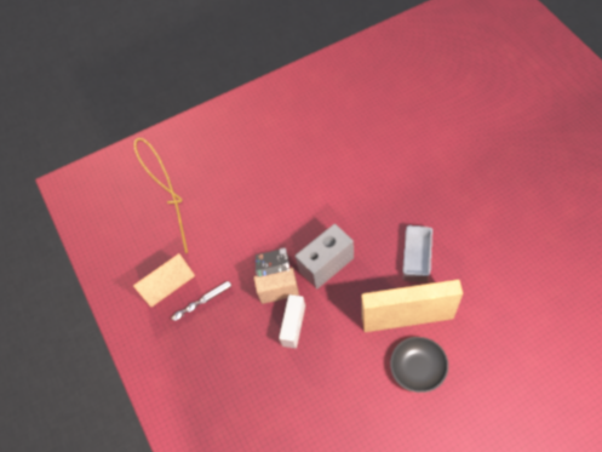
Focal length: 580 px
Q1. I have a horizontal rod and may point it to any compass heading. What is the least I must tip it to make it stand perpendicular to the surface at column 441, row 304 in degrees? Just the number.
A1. 0

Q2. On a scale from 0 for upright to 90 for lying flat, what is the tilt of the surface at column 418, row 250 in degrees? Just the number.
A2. 90

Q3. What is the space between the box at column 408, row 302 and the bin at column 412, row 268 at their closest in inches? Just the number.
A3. 2

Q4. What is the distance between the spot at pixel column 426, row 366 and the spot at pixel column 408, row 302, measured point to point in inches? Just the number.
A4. 5

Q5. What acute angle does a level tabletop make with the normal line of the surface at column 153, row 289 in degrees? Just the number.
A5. 24

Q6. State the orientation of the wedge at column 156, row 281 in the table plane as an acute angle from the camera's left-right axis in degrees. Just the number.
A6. 38

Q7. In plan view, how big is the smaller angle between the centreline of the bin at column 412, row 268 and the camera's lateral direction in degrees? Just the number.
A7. 82

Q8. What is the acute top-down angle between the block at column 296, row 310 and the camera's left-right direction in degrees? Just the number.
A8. 78

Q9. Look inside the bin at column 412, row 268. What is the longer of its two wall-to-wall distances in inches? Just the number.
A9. 4

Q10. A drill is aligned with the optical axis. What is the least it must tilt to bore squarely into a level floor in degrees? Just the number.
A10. 31

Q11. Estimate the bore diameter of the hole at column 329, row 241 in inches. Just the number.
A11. 1

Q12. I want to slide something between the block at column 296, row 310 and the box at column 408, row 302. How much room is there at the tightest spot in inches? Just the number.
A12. 4

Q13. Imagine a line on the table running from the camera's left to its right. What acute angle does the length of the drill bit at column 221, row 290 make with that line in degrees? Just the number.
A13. 32

